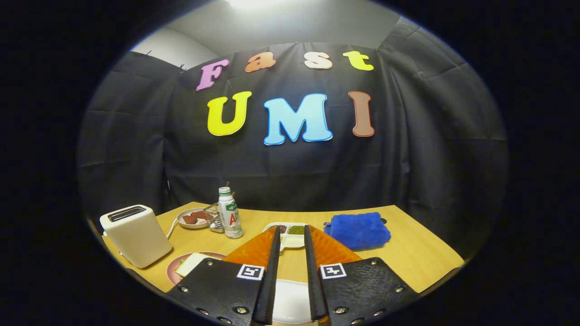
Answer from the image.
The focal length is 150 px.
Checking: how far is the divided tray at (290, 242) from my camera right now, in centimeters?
40.3 cm
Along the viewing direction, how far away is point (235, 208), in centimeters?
44.2 cm
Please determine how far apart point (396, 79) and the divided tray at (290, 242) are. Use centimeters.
122.9 cm
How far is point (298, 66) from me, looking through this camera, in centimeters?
75.2 cm
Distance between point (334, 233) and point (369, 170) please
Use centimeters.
51.9 cm
